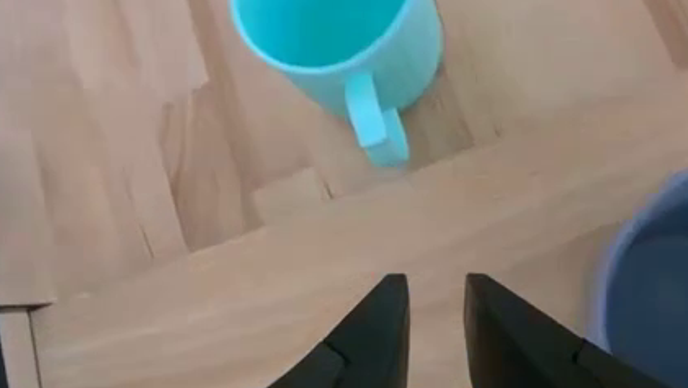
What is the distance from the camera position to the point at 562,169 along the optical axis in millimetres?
226

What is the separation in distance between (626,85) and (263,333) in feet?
0.734

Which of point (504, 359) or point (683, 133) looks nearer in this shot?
point (504, 359)

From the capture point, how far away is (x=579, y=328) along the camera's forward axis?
0.213m

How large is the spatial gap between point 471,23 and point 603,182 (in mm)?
127

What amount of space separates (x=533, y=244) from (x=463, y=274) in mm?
33

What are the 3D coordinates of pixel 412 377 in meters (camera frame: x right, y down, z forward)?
(0.031, 0.081, 0.233)

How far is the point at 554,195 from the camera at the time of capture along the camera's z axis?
0.226 meters

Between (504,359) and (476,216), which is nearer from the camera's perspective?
(504,359)

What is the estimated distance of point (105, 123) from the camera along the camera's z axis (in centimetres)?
36.8

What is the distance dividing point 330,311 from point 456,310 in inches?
2.33

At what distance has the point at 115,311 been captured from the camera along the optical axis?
288 mm

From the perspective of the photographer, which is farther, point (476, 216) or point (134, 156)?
point (134, 156)

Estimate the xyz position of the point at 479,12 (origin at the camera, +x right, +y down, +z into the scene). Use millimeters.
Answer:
(78, -103, 298)

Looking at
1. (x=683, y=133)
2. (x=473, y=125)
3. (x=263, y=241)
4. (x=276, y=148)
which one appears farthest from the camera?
(x=276, y=148)

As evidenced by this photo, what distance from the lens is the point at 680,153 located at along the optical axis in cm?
21.2

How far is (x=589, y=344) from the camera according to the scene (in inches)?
2.81

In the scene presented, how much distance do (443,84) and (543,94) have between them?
55 millimetres

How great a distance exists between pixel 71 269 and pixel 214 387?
6.03 inches

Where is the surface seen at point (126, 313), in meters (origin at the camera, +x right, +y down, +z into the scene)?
(-0.112, 0.062, 0.286)

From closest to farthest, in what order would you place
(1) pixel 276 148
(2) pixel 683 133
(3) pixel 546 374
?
1. (3) pixel 546 374
2. (2) pixel 683 133
3. (1) pixel 276 148

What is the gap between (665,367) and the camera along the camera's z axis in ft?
0.642

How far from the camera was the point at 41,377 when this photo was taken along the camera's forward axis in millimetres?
296
